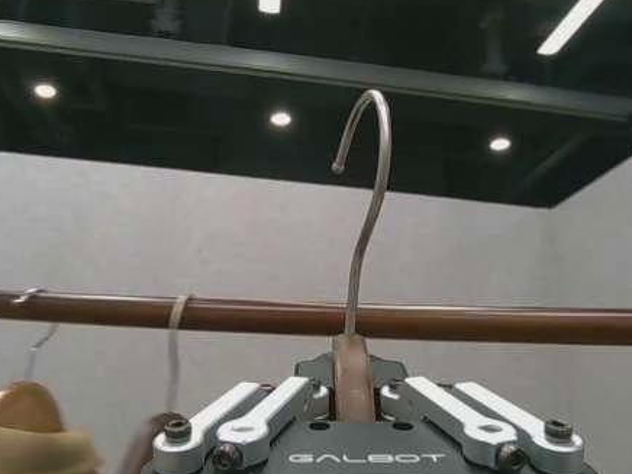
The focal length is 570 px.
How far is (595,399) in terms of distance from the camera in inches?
38.88

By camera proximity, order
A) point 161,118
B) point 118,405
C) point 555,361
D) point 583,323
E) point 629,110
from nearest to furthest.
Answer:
point 583,323 → point 118,405 → point 555,361 → point 629,110 → point 161,118

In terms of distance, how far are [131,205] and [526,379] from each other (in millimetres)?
794

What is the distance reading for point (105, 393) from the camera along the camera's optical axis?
0.945 metres

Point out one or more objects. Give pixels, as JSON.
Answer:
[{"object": "wooden hanger", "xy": [354, 376]}]

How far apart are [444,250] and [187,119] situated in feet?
8.772

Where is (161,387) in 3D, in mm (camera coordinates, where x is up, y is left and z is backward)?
(-257, 263, -965)

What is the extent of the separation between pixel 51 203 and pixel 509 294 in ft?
2.861

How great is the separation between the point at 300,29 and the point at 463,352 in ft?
8.410

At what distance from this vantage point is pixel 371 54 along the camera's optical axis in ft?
10.572

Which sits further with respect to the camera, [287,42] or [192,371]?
[287,42]

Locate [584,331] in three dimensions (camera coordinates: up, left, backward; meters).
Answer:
(-0.060, -0.170, -0.355)

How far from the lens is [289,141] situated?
349.8 cm

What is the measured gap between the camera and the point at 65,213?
3.219 feet

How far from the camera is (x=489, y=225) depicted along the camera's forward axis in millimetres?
1133

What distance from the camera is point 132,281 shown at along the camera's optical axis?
99.9 cm

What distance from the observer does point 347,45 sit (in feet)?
10.486

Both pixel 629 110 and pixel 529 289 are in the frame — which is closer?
pixel 529 289
